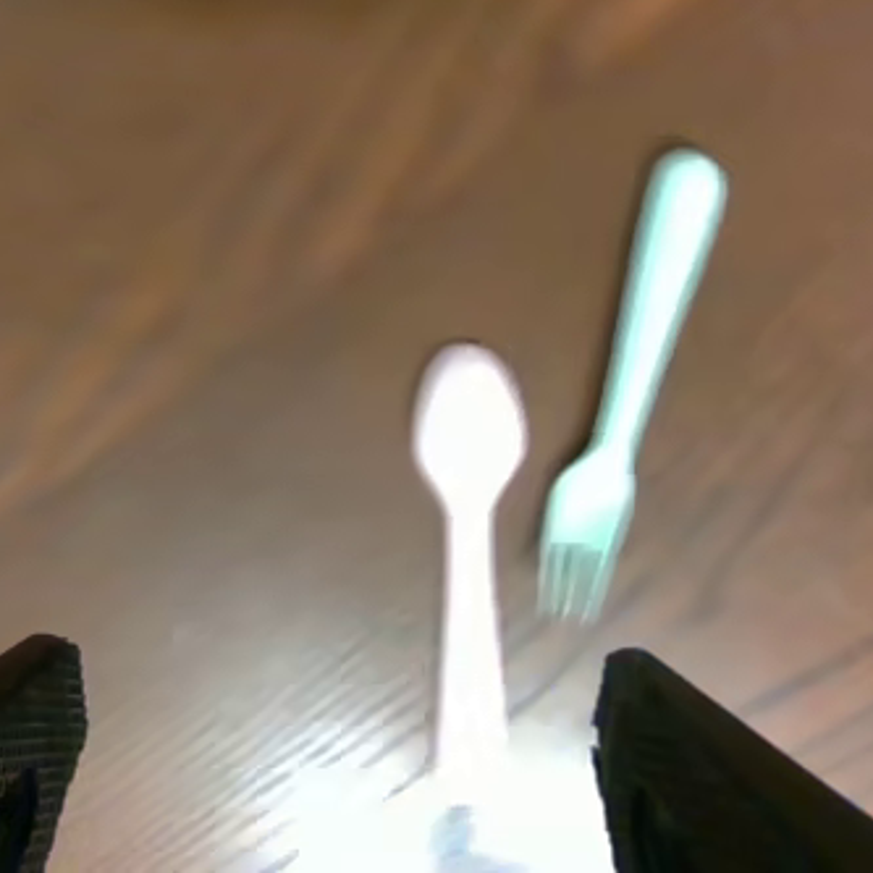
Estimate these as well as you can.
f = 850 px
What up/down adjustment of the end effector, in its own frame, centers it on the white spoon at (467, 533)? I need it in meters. 0.095 m down
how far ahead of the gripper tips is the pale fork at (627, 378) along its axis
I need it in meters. roughly 0.192 m
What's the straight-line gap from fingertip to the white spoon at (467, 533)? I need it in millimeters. roughly 207 mm
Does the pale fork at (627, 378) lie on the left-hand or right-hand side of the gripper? right
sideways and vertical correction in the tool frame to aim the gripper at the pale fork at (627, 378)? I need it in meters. 0.098 m right; 0.042 m down
